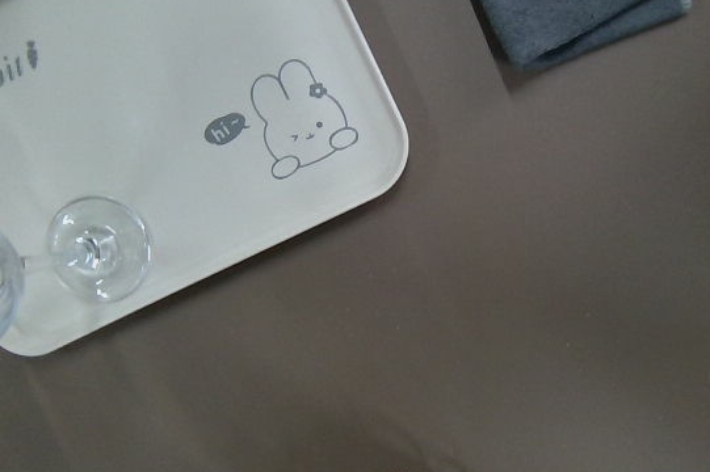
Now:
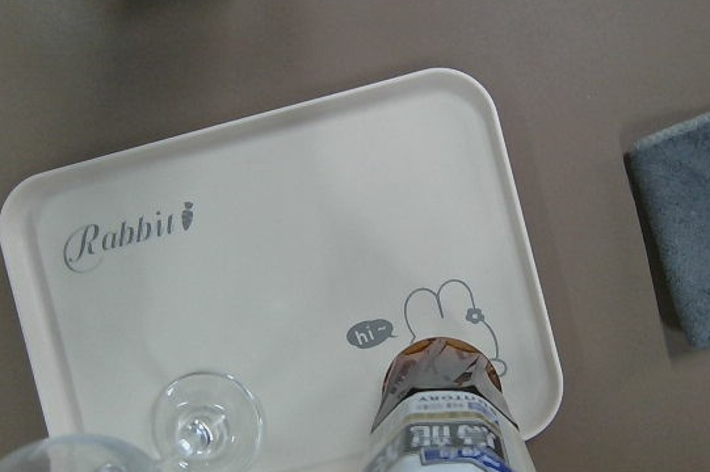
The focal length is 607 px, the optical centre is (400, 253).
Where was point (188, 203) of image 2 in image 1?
[30, 42]
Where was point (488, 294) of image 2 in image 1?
[325, 66]
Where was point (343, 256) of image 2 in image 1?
[183, 60]
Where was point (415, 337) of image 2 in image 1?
[267, 123]
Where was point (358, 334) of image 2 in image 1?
[215, 132]
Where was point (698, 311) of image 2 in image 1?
[515, 31]
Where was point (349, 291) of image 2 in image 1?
[197, 93]
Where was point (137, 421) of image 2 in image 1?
[36, 256]
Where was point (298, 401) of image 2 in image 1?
[175, 207]
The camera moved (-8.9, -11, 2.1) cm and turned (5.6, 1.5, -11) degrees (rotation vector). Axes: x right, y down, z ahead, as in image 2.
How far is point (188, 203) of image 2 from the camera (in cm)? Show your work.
Match in image 1: (30, 42)
Lens distortion: small
With the camera's turn undone = (30, 42) rotated by (-5.6, -1.5, 11) degrees = (62, 37)
Parallax in y = 37 - 203 = -166 px
Pixels from centre = 37 - 253 = -216 px
Depth = (focal length * move down - pixels from centre * move ahead) / parallax = (607 * (-11) - (-216) * 2.1) / (-166) = (-6677 - (-453.6)) / (-166) = -6223.4 / (-166) = 37.5 cm
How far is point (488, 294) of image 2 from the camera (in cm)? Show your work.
Match in image 1: (325, 66)
Lens distortion: small
With the camera's turn undone = (325, 66) rotated by (-5.6, -1.5, 11) degrees = (342, 116)
Parallax in y = 116 - 294 = -178 px
Pixels from centre = 116 - 253 = -137 px
Depth = (focal length * move down - pixels from centre * move ahead) / parallax = (607 * (-11) - (-137) * 2.1) / (-178) = (-6677 - (-287.7)) / (-178) = -6389.3 / (-178) = 35.9 cm
